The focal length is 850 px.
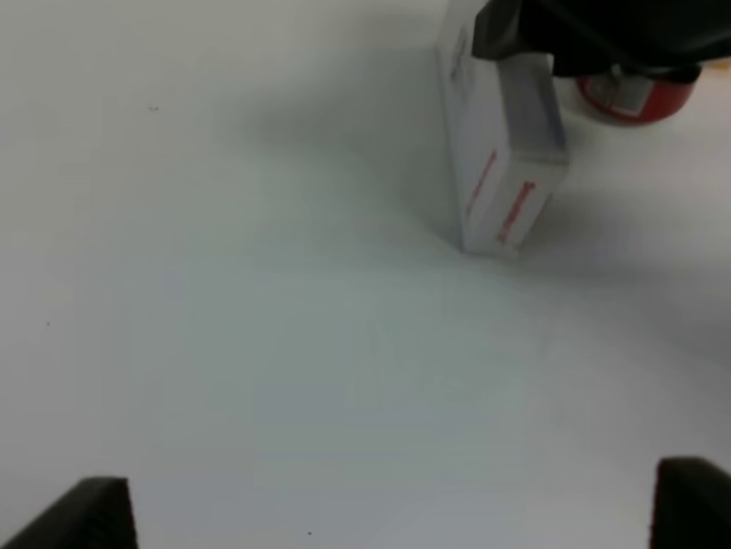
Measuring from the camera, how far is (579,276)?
39.5 centimetres

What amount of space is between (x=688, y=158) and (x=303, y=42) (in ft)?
0.69

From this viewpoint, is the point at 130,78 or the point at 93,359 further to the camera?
the point at 130,78

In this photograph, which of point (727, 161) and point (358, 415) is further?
point (727, 161)

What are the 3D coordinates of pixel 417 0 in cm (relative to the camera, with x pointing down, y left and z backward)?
(-15.6, -3.0, -49.7)

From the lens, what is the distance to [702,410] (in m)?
0.36

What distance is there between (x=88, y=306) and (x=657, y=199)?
0.27 metres

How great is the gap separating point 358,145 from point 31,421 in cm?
20.1

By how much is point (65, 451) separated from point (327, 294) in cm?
12.6

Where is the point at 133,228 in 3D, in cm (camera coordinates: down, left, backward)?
(-2.1, 10.7, -39.2)

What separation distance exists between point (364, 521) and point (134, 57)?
275 mm

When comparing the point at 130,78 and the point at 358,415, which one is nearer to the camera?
the point at 358,415

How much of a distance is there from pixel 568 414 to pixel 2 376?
9.13 inches

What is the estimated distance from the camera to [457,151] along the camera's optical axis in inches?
16.62

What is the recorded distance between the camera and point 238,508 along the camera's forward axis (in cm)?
32.1

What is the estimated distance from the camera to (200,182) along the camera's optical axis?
41.1cm

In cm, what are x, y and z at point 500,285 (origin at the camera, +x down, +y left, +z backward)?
(0.5, -6.1, -38.9)

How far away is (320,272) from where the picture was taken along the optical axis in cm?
38.6

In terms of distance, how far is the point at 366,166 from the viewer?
423mm

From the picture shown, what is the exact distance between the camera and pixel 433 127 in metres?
0.44

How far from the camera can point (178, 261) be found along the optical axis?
15.12 inches
